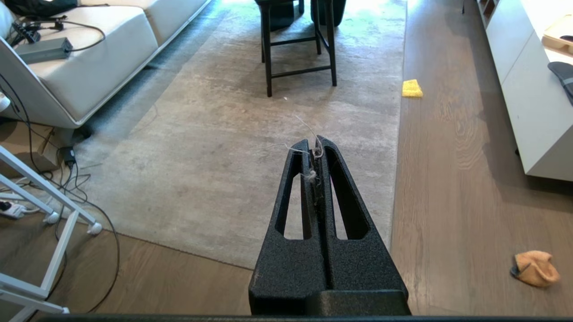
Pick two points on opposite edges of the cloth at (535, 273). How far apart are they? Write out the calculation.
Actual span ≈ 12.0 cm
Opposite edges: (535, 250), (535, 286)
Span in pixels = 286 − 250 = 36 px
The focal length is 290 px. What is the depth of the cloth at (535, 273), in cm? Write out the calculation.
Distance = focal length × actual span ÷ span in pixels = 290 × 12.0 ÷ 36 = 96.7 cm
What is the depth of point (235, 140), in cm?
152.4
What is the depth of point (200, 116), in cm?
166.1
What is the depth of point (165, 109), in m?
1.724
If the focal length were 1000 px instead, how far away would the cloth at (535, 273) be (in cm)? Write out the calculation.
Distance = focal length × actual span ÷ span in pixels = 1000 × 12.0 ÷ 36 = 333.3 cm
